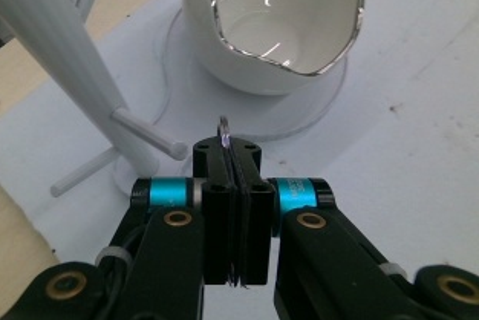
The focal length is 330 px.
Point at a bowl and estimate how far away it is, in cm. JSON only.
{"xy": [273, 16], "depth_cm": 29.7}
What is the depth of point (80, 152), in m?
0.292
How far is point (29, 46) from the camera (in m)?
0.101
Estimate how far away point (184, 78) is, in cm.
30.3
